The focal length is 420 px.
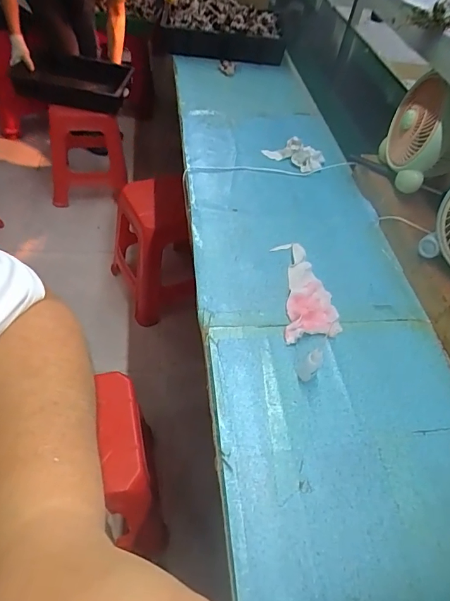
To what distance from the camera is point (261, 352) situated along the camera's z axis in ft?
2.263

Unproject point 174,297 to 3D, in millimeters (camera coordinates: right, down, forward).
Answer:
(-190, -11, 1575)

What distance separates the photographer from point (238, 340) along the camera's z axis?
27.54 inches

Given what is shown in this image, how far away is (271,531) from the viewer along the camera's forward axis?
0.520 metres

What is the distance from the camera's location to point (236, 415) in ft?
2.018

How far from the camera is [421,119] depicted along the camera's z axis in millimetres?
813

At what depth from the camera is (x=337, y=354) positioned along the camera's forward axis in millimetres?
697

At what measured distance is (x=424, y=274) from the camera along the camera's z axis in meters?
0.783

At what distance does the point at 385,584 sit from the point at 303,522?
4.43 inches

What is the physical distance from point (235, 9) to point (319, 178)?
0.698 meters

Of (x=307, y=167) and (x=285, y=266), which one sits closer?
(x=285, y=266)

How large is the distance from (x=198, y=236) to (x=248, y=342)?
10.52 inches

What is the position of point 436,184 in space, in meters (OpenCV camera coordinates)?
(0.467, -0.256, 0.920)

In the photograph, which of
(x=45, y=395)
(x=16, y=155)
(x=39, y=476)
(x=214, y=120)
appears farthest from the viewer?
(x=16, y=155)

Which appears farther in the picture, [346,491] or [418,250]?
[418,250]

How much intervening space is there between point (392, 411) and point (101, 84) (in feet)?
5.692

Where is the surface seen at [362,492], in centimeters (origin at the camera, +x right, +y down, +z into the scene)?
(18.4, 25.7, 55.8)

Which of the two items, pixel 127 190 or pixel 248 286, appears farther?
pixel 127 190

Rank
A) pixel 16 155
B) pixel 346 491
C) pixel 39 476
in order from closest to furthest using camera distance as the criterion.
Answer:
pixel 39 476 → pixel 346 491 → pixel 16 155

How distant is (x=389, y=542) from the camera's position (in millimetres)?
526

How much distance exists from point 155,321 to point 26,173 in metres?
1.018

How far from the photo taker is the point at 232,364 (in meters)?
0.668

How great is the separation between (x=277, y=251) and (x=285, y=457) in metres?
0.414
